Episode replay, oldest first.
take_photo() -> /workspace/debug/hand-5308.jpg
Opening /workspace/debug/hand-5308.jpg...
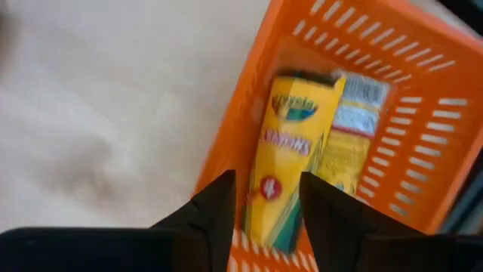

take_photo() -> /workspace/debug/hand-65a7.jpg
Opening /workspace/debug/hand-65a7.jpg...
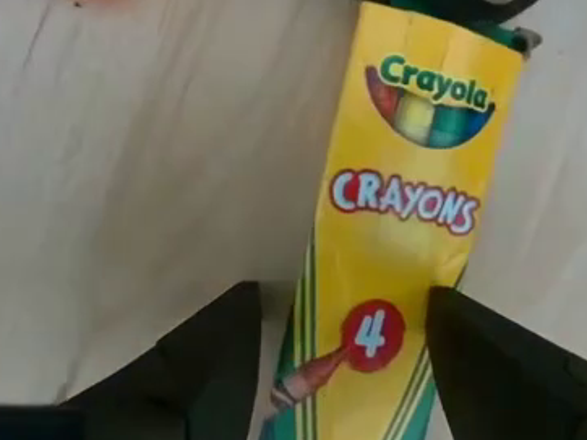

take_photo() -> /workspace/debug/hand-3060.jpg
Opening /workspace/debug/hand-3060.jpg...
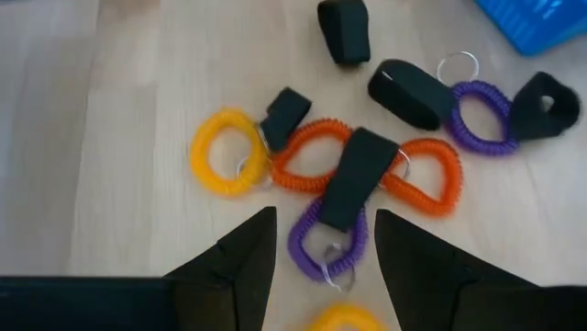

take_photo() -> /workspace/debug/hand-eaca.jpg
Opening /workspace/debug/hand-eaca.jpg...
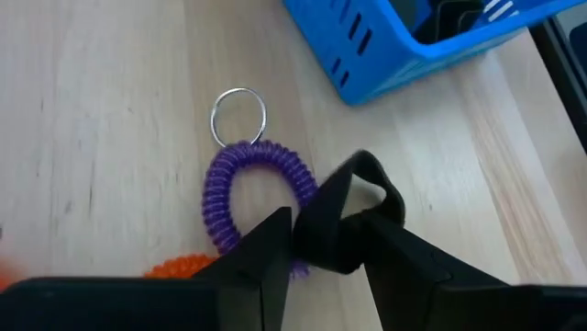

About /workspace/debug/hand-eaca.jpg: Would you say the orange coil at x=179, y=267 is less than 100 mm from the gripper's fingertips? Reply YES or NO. YES.
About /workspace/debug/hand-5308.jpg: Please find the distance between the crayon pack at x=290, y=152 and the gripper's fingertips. 45 mm.
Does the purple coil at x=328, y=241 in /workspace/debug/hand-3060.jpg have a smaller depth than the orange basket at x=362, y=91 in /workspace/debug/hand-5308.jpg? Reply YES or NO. NO.
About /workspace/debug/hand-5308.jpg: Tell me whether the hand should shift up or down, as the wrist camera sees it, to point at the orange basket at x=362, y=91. Up.
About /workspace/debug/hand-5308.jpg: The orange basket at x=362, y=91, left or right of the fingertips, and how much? Right by 70 mm.
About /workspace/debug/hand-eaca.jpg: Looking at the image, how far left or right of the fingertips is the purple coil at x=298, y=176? Left by 9 mm.
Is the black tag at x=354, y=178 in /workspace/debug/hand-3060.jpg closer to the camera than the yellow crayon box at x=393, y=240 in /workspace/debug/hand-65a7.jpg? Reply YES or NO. NO.
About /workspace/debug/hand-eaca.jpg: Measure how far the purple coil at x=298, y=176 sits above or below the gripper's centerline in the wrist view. Up by 6 mm.
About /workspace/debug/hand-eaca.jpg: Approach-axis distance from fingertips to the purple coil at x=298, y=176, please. 33 mm.
